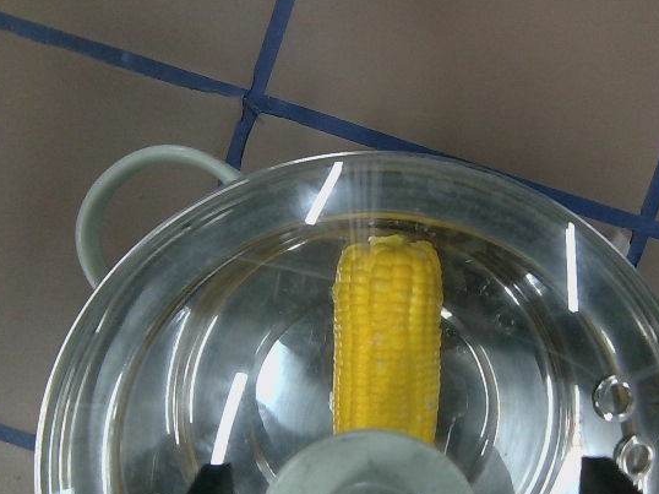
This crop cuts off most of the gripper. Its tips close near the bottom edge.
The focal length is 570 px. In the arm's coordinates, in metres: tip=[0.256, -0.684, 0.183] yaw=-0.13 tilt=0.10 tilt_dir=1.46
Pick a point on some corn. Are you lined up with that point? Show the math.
Corn: at (388, 277)
Spot straight below the gripper: (399, 457)
Offset right in the image ≈ 0.001 m
Offset up in the image ≈ 0.052 m
Image right, in the arm's axes = (cos(yaw), sin(yaw)) = (cos(-0.13), sin(-0.13)) = (0.992, -0.130)
Image up, in the arm's axes = (-sin(yaw), cos(yaw)) = (0.130, 0.992)
Move = offset right × image right + offset up × image up = 0.001 × (0.992, -0.130) + 0.052 × (0.130, 0.992) = (0.008, 0.051) m
Target = tip + move = (0.256, -0.684) + (0.008, 0.051) = (0.264, -0.633) m
Distance to move = √(0.008² + 0.051²) = 0.052 m
Lined up (within 0.02 m)? 0.052 ≥ 0.02, so no
